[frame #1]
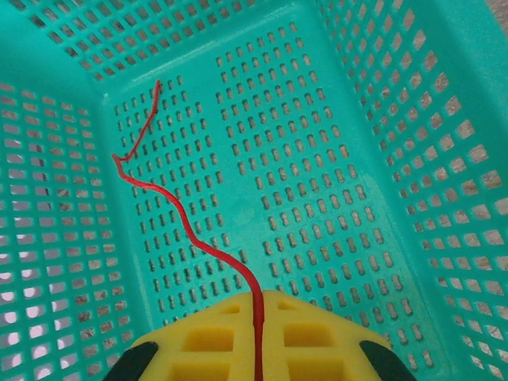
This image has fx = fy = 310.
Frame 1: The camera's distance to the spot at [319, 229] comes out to 21.3 cm.
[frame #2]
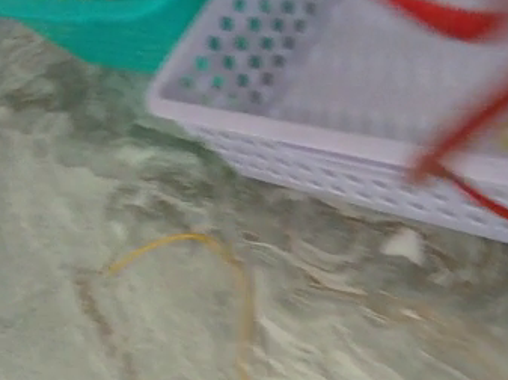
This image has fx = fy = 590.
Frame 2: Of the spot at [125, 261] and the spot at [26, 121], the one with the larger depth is the spot at [26, 121].
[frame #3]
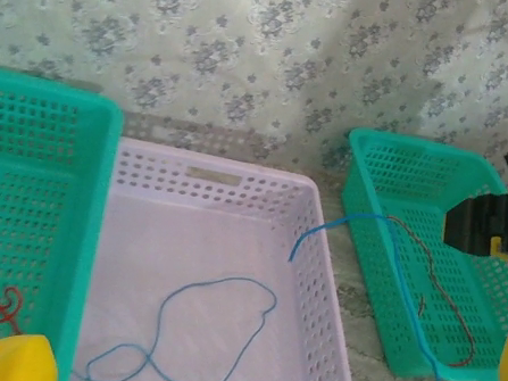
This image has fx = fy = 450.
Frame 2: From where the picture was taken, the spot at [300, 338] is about 29.0 cm away.
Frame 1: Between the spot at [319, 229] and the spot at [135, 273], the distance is 14.0 cm.
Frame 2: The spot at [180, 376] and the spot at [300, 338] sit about 7.2 cm from each other.
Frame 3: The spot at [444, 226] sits 49.2 cm from the camera.
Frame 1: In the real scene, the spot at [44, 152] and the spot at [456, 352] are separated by 28.3 cm, point to point.
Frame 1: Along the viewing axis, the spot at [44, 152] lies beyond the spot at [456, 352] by 3.7 cm.
